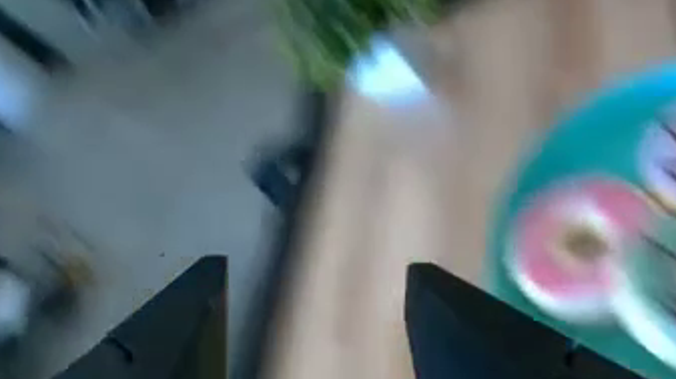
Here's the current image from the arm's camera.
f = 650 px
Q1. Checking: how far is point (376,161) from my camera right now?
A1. 58.4 centimetres.

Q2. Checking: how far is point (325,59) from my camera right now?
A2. 59.2 centimetres.

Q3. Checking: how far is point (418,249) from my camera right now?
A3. 48.6 centimetres.

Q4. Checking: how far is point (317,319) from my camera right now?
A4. 51.4 centimetres.

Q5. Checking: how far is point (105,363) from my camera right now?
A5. 6.6 centimetres.

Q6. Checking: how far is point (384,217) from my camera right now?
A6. 53.2 centimetres.

